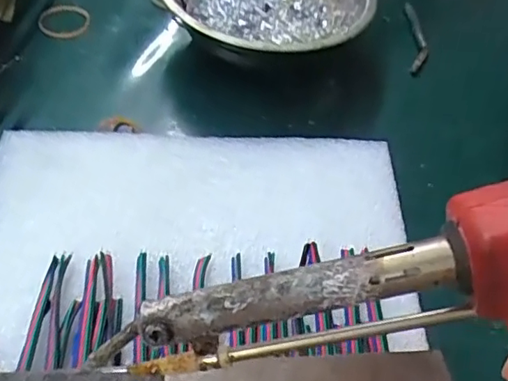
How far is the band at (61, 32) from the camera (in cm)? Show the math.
Endpoints: (37, 22), (90, 22)
Actual size ~ 3.5 cm
Size in the image = 90 - 37 = 53 px
Focal length ~ 560 px
Depth = focal length * actual size / size in the image = 560 * 3.5 / 53 = 37.0 cm
